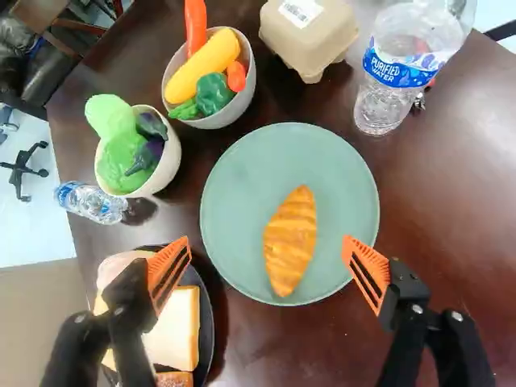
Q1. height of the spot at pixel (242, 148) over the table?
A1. roughly 1.6 cm

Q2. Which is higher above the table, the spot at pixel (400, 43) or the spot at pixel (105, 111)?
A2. the spot at pixel (400, 43)

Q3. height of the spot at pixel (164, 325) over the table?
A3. roughly 2.2 cm

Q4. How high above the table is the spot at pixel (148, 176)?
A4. roughly 5.7 cm

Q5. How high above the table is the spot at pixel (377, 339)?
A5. roughly 0.0 cm

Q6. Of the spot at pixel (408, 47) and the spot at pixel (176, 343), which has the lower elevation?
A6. the spot at pixel (176, 343)

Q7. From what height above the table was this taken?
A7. roughly 27.6 cm

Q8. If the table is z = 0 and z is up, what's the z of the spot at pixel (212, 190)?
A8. roughly 1.5 cm

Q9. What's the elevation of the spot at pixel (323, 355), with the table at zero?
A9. roughly 0.0 cm

